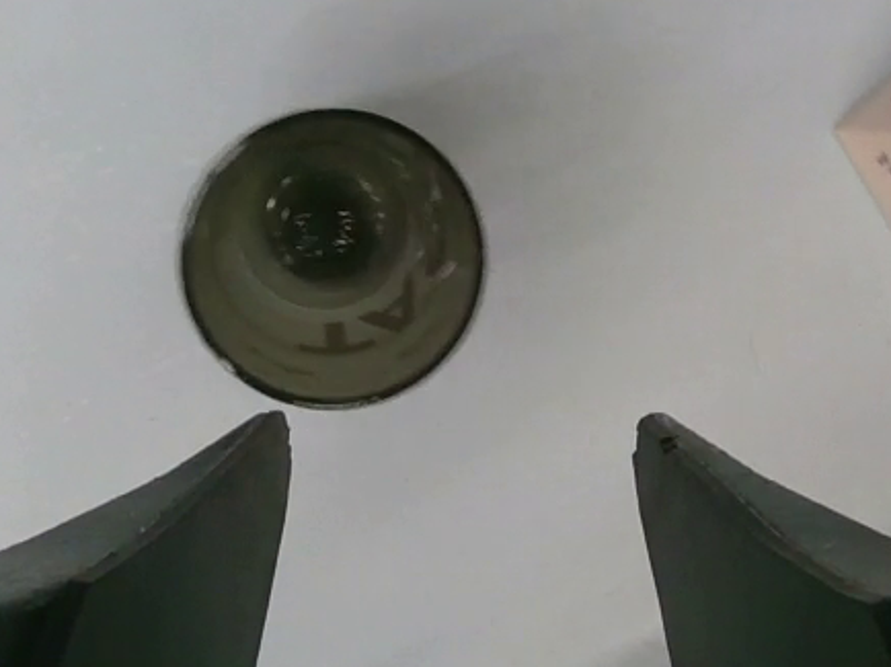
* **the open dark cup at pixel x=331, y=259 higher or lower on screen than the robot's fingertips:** higher
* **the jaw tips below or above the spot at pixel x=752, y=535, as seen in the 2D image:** above
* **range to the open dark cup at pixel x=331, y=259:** 0.32 metres
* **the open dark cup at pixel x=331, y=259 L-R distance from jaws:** 0.05 metres to the left
